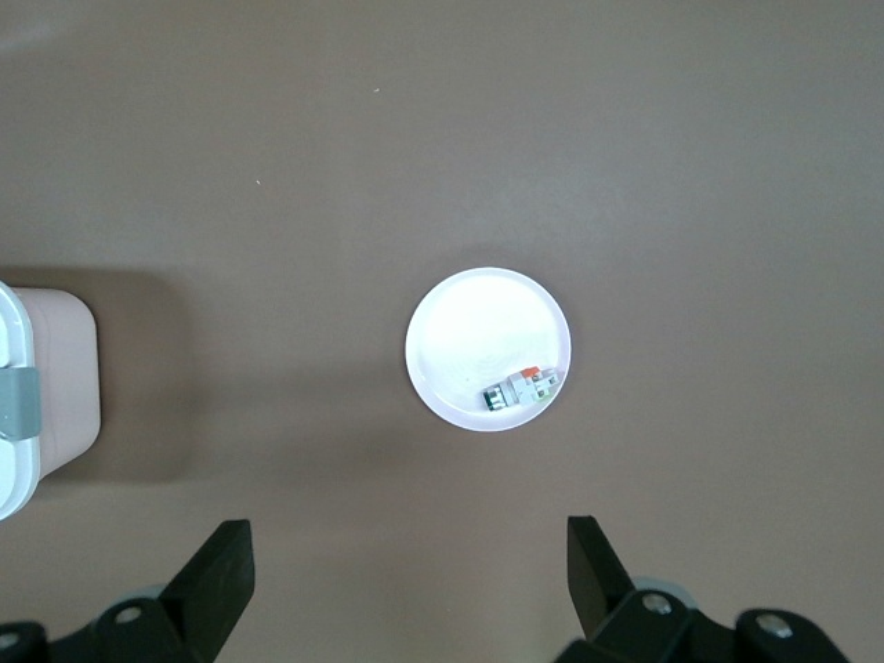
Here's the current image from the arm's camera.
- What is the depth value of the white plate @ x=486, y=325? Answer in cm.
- 60.5 centimeters, roughly.
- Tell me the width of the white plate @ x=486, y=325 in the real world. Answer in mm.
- I'd put it at 183 millimeters.
